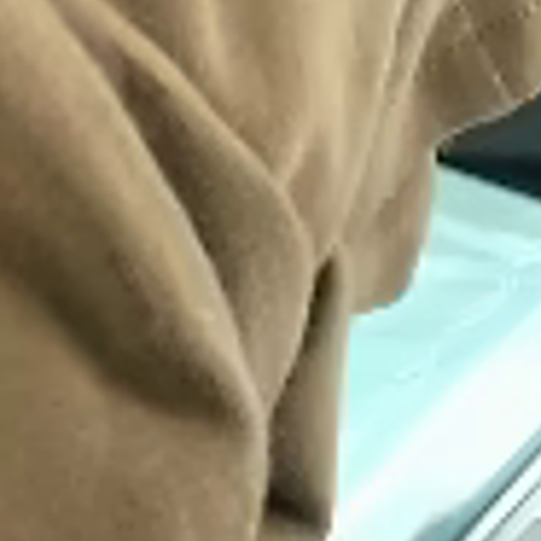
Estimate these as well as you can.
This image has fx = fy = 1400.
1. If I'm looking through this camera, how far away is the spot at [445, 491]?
44.0 centimetres
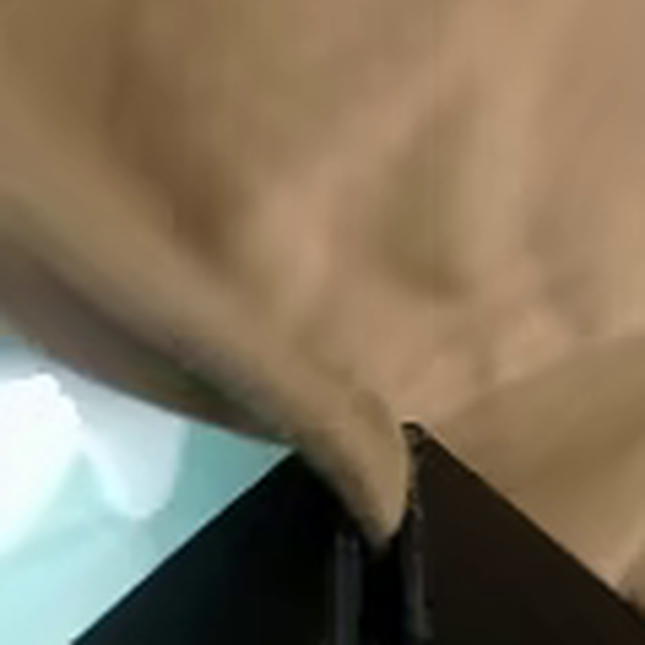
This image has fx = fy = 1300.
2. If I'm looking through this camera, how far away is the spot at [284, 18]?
15.7 centimetres
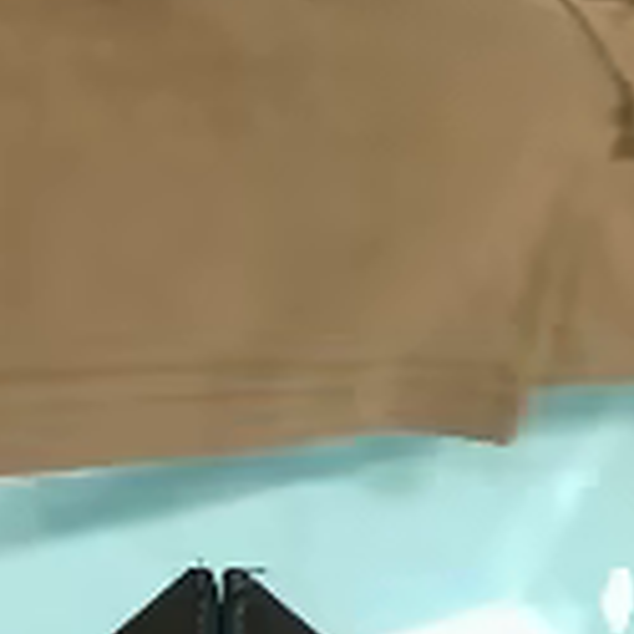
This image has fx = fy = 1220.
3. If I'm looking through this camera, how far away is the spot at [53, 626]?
30.4 centimetres
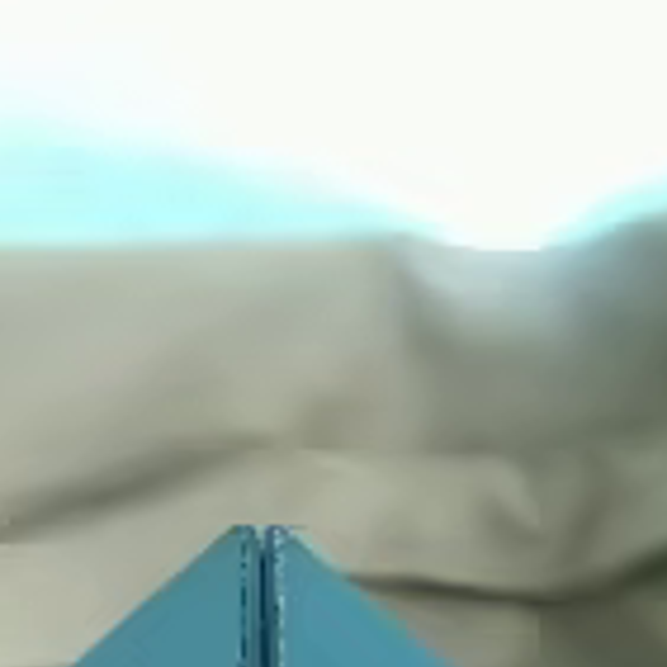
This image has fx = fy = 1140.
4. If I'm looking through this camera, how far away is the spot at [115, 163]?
26.7 centimetres
